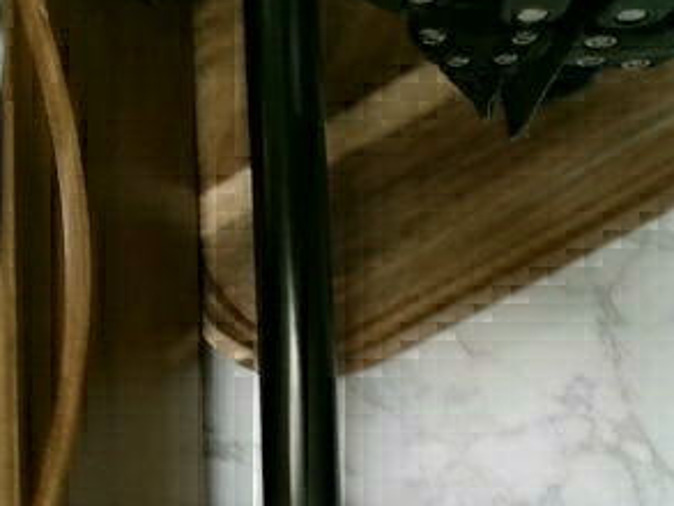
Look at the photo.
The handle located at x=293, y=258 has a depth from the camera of 196 mm.
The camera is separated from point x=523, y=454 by 260 mm.
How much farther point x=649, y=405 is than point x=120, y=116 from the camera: 37 mm.
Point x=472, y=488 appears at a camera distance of 263 mm.
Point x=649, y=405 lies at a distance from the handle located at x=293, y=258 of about 146 mm.
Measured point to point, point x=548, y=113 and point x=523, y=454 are 124 mm apart.
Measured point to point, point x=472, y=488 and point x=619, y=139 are 138 mm apart.
